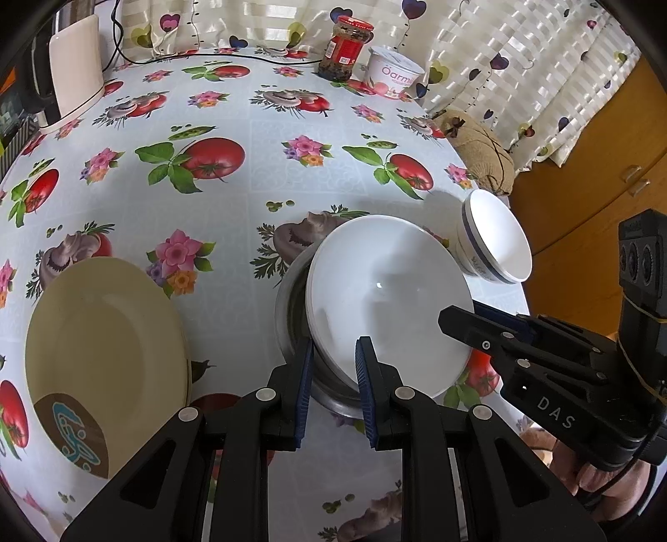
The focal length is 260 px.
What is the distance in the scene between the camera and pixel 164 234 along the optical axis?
0.177 m

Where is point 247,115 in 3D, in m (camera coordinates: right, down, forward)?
(-0.105, -0.205, 0.260)

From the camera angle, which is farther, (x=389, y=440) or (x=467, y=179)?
(x=467, y=179)

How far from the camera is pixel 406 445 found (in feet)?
0.199

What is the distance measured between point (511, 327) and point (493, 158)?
0.619 metres

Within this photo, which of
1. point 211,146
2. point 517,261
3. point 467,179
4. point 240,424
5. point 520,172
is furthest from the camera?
point 520,172

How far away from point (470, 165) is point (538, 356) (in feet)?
1.998

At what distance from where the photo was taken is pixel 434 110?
575 mm

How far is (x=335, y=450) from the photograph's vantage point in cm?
15.7

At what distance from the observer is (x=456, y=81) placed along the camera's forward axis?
18.12 inches

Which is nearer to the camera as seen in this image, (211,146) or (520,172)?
(211,146)

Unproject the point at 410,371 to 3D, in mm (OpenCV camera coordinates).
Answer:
(49, 57, 148)

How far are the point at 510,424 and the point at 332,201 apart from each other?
31.8cm

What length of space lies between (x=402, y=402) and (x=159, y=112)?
0.387m

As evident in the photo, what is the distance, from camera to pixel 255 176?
8.88 inches

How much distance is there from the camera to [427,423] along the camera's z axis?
0.061m

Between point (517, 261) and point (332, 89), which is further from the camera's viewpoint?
point (332, 89)

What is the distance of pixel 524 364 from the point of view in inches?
3.36

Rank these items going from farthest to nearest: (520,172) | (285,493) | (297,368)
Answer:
1. (520,172)
2. (285,493)
3. (297,368)

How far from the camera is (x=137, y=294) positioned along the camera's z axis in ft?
0.424

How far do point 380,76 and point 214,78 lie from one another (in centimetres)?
29.5

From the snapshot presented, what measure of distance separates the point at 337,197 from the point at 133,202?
0.201m

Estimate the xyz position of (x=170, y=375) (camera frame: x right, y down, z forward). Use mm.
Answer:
(-92, 54, 119)
